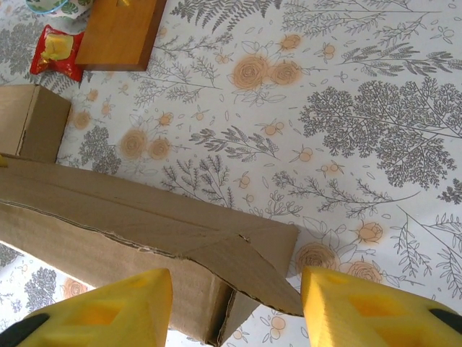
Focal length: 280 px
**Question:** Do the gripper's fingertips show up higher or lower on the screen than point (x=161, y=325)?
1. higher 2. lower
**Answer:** 1

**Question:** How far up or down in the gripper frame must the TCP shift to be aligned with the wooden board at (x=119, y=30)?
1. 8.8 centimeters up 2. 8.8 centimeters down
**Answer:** 1

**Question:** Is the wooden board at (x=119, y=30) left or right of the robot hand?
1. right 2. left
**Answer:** 2

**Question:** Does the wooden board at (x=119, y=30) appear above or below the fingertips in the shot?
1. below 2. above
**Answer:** 2

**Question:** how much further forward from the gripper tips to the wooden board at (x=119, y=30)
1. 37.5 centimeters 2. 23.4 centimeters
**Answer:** 1

